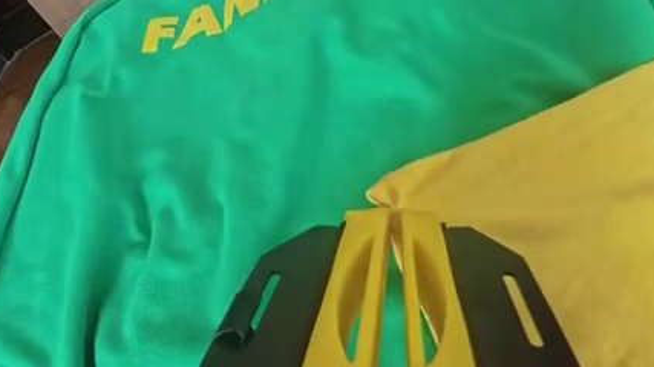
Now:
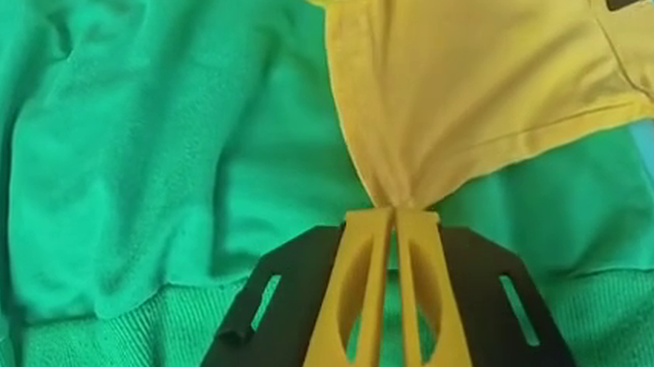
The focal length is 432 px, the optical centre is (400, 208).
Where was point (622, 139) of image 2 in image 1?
out of view
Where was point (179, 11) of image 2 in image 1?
[263, 233]
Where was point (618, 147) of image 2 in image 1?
out of view
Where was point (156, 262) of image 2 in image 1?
out of view
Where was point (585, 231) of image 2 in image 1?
out of view
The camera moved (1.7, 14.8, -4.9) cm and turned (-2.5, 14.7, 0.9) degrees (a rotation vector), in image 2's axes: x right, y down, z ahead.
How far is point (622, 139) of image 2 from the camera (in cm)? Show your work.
In image 1: out of view, so can't triangulate
Estimated depth ≈ 26.0 cm
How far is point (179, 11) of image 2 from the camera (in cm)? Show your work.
In image 1: (263, 233)
Lens distortion: too large to triangulate
Estimated depth ≈ 27.0 cm
